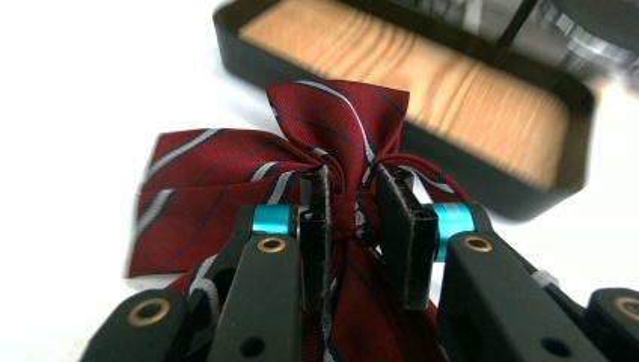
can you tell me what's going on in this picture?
a black robotic gripper is pinching a dark red striped piece of fabric above a white surface, with a black-rimmed wooden-bottomed tray behind it.
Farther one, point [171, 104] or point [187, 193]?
point [171, 104]
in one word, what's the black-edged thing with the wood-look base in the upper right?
tray
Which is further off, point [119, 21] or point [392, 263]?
point [119, 21]
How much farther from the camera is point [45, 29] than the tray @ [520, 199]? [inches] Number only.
2
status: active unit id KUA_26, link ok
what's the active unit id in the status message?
it's KUA_26
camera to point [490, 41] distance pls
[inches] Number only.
8
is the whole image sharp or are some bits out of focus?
the gripper and fabric are fairly sharp, but the background is blurry.
